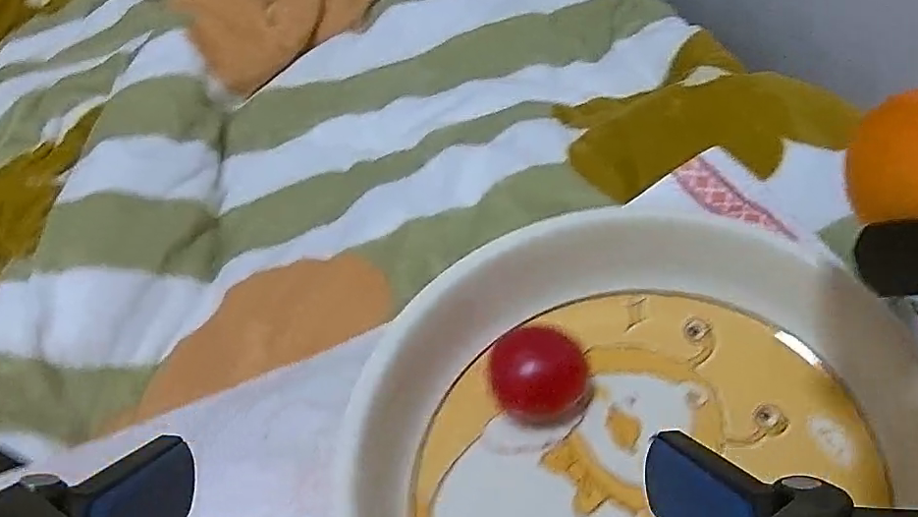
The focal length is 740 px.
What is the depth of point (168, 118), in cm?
60.7
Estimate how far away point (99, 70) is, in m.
0.71
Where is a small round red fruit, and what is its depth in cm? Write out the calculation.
Pixel: (538, 373)
Edges: (488, 374), (589, 374)
Size in pixels = 589 - 488 = 101 px
Physical size: about 3.3 cm
Distance from the camera = focal length * physical size / size in pixels = 740 * 3.3 / 101 = 24.2 cm
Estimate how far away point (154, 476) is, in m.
0.13
